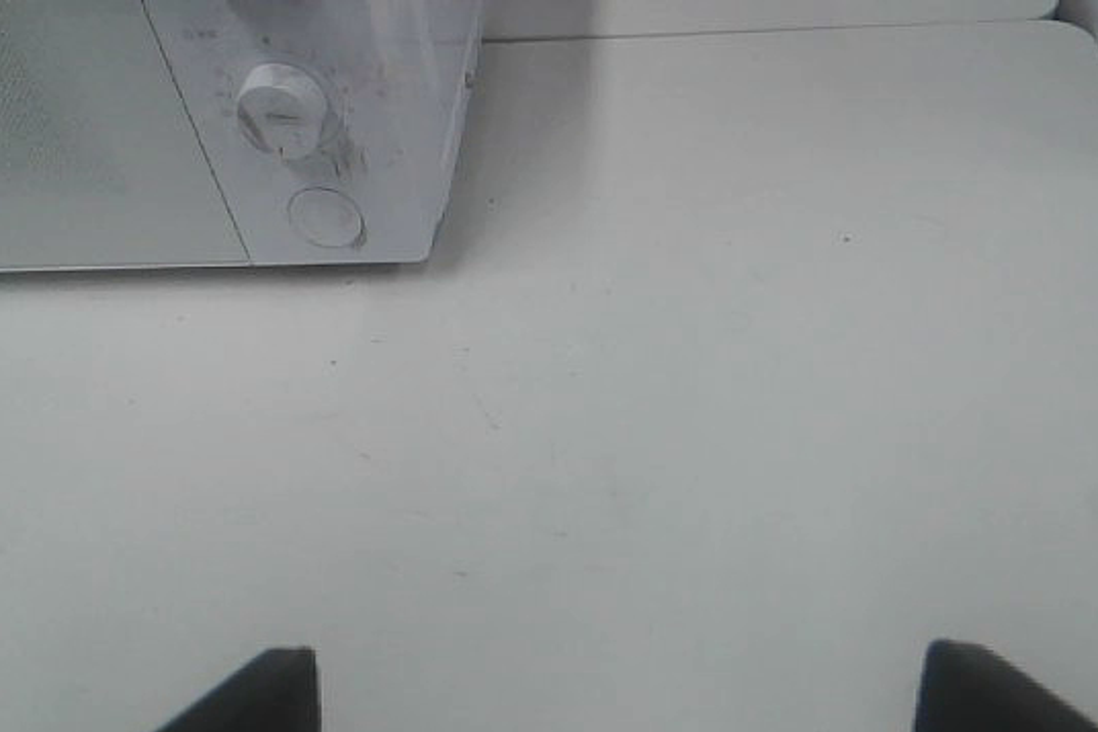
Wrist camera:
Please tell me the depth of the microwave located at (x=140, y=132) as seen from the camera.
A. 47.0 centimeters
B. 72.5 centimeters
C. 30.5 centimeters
A
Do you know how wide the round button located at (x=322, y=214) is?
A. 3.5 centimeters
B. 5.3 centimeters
A
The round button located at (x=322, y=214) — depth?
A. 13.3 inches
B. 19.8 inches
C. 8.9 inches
B
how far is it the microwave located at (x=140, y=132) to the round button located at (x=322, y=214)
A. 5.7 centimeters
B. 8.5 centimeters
B
